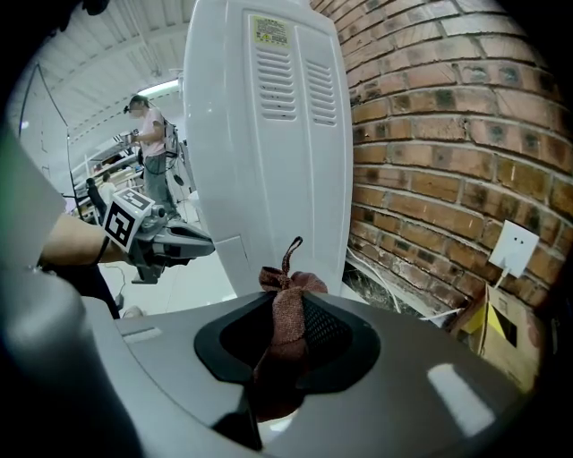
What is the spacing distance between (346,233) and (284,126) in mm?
256

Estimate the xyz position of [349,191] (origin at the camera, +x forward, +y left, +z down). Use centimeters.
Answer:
(26.4, -12.8, -6.8)

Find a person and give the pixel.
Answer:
[148, 144]

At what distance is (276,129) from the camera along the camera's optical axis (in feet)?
0.522

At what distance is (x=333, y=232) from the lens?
28.0 cm

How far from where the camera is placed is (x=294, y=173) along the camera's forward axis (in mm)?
193

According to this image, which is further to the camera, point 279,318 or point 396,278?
point 396,278

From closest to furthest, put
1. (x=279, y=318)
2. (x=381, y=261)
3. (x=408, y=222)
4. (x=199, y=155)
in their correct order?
1. (x=279, y=318)
2. (x=199, y=155)
3. (x=408, y=222)
4. (x=381, y=261)

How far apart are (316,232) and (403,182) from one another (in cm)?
26.0

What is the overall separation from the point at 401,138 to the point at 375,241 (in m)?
0.305

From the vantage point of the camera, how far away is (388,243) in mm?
347

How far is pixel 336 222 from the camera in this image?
0.274 metres

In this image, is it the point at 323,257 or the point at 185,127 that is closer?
the point at 185,127

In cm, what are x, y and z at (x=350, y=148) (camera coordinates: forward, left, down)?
(22.9, -12.1, -14.7)

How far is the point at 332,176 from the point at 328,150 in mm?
46

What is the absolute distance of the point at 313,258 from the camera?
27.8 centimetres

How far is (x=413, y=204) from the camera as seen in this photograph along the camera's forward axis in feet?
0.842

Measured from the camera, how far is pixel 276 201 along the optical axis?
0.637 feet
